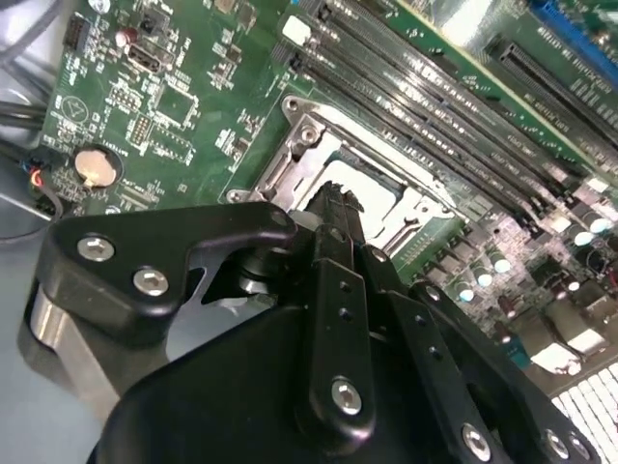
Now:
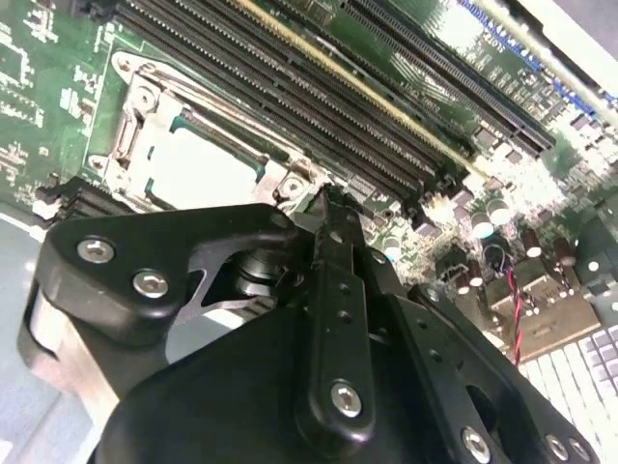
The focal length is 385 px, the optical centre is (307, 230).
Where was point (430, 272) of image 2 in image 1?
[525, 282]
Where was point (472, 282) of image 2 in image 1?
[570, 287]
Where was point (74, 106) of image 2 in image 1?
[228, 145]
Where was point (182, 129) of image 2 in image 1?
[337, 161]
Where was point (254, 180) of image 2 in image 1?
[392, 204]
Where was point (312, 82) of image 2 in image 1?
[458, 119]
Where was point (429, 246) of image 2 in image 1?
[527, 258]
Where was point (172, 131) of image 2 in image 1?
[326, 164]
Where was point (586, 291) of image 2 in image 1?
out of view
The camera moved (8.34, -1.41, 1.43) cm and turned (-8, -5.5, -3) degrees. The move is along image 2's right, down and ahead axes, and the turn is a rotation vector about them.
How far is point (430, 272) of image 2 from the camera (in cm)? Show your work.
Match in image 1: (525, 282)
Lens distortion: small
Without the rotation = (525, 282) rotated by (8, 5.5, 3) degrees = (572, 242)
Disparity in x = 572 − 430 = 142 px
Pixels from centre = 572 − 307 = 265 px
Depth = (focal length × move right − pixels from centre × move ahead) ÷ disparity = (385 × 8.34 − 265 × 1.43) ÷ 142 = (3210.9 − 378.95) ÷ 142 = 2831.95 ÷ 142 = 19.9 cm
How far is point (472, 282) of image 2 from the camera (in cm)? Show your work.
Match in image 1: (570, 287)
Lens distortion: small
Without the rotation = (570, 287) rotated by (8, 5.5, 3) degrees = (622, 250)
Disparity in x = 622 − 472 = 150 px
Pixels from centre = 622 − 307 = 315 px
Depth = (focal length × move right − pixels from centre × move ahead) ÷ disparity = (385 × 8.34 − 315 × 1.43) ÷ 150 = (3210.9 − 450.45) ÷ 150 = 2760.45 ÷ 150 = 18.4 cm
